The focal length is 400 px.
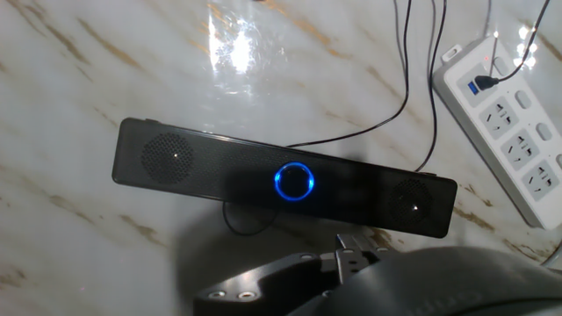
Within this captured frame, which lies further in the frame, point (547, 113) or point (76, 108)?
point (547, 113)

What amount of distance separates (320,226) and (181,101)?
0.650 ft

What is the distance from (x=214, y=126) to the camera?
407mm

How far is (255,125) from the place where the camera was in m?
0.411

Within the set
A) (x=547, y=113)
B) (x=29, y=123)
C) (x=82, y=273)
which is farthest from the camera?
(x=547, y=113)

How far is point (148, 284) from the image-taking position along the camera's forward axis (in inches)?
16.66

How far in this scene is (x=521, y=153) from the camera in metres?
0.417

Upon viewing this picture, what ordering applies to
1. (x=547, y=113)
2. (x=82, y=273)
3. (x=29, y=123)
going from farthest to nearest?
(x=547, y=113) → (x=82, y=273) → (x=29, y=123)

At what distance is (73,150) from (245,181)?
180 millimetres

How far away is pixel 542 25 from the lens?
430mm

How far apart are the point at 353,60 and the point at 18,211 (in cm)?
37.1

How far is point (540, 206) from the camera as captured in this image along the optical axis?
42.9 cm

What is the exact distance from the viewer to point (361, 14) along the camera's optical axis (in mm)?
407

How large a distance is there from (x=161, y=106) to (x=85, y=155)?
89 mm

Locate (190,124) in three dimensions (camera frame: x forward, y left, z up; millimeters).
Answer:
(404, 98, 36)

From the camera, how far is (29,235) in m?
0.402

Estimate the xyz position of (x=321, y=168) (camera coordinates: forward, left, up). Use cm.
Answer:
(36.7, -3.2, -0.8)

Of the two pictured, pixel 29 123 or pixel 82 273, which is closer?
pixel 29 123

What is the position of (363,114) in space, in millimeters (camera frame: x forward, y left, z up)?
(422, -81, 48)

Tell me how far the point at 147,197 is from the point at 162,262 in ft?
0.235

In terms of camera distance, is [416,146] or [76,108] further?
[416,146]

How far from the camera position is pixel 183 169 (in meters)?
0.351

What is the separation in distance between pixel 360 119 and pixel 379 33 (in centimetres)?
9.0
